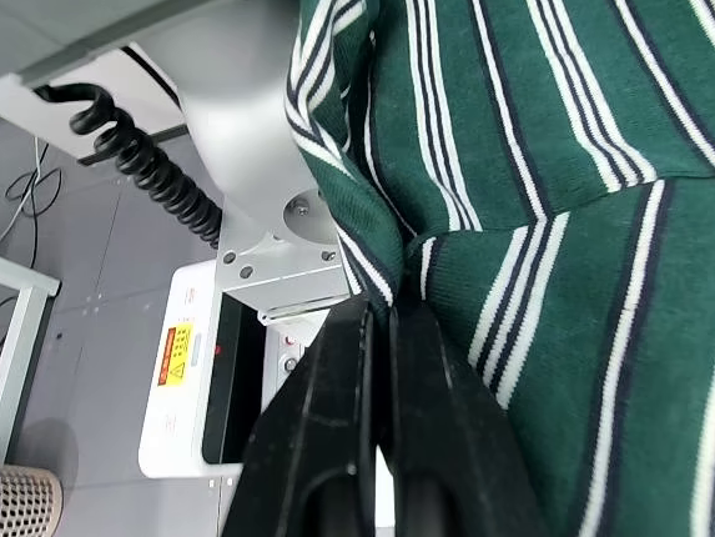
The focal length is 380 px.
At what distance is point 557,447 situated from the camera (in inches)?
2.59

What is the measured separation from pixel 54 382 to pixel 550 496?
1.16 meters

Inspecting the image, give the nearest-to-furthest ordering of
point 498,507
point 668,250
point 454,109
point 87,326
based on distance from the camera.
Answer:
point 498,507 < point 668,250 < point 454,109 < point 87,326

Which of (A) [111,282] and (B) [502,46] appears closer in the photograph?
(B) [502,46]

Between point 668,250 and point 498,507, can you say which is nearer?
point 498,507

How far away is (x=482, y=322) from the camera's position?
0.274 ft

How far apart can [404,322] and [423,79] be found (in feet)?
0.25

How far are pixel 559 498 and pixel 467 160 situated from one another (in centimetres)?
8.2

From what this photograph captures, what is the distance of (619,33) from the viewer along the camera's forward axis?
104 millimetres

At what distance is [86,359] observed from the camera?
0.91 meters

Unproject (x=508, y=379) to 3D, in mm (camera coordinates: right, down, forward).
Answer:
(31, 23, 75)

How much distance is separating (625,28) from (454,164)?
5.7 cm

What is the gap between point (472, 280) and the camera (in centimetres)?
8.9

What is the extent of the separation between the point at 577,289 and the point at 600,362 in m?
0.02

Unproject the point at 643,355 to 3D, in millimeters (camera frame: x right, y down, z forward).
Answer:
(55, 17, 70)

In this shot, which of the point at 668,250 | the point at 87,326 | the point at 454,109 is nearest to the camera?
the point at 668,250

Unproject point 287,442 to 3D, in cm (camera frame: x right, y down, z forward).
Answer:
(-1.1, 2.8, 5.9)

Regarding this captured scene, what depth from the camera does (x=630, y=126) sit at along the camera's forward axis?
0.10m

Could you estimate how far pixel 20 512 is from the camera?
755 millimetres

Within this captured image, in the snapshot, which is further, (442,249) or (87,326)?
(87,326)

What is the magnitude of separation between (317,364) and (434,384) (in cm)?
2.1

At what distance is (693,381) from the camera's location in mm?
66

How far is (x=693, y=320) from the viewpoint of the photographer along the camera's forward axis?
70mm
